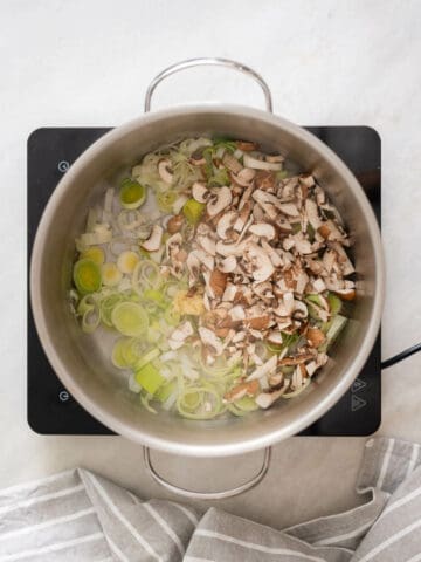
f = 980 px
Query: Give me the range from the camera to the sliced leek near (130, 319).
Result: 80.0 centimetres.
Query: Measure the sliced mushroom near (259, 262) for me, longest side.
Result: 3.2 centimetres.
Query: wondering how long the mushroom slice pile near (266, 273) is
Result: 20.3 centimetres.
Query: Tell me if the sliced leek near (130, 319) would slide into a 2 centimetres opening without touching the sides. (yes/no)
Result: No.
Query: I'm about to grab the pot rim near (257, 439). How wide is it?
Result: 25.3 centimetres.
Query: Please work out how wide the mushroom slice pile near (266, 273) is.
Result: 13.2 centimetres.
